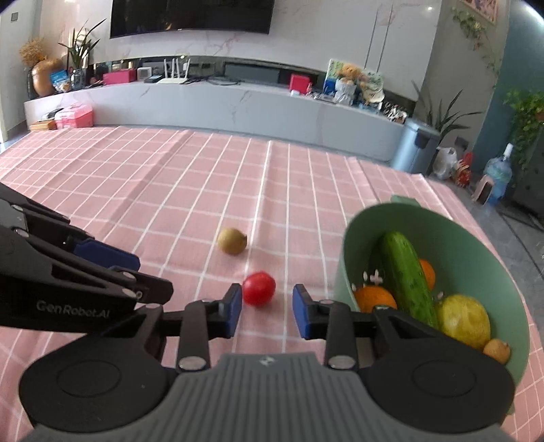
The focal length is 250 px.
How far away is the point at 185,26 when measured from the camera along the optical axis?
120.6cm

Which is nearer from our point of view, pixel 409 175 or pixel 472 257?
pixel 472 257

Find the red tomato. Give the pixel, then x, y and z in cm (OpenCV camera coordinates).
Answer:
(258,288), at (-0.8, 4.6, 19.5)

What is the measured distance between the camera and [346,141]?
1.551 m

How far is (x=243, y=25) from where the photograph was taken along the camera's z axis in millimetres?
1216

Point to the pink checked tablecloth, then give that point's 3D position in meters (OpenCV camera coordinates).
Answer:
(190, 189), at (-0.102, -0.051, 0.316)

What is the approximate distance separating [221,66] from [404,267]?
1815 millimetres

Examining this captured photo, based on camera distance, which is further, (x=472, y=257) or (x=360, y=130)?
(x=360, y=130)

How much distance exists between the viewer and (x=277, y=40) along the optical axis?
4.422 feet

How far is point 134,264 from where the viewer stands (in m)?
0.177

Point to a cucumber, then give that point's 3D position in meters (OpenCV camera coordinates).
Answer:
(405, 275), at (0.109, 0.037, 0.181)

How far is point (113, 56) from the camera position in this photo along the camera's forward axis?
136.6 cm

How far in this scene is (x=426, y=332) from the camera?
65mm

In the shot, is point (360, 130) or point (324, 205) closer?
point (324, 205)

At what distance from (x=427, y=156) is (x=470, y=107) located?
996mm

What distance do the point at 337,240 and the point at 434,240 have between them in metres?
0.110

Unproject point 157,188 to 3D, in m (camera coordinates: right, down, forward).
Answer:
(-0.146, -0.053, 0.309)

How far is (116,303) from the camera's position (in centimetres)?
8.3

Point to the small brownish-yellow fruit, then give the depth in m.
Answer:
(232, 241), 0.232 m

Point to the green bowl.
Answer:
[452,220]

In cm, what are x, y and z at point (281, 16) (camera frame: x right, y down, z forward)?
(8.1, -138.9, 122.2)

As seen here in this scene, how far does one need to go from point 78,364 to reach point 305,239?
0.814 ft
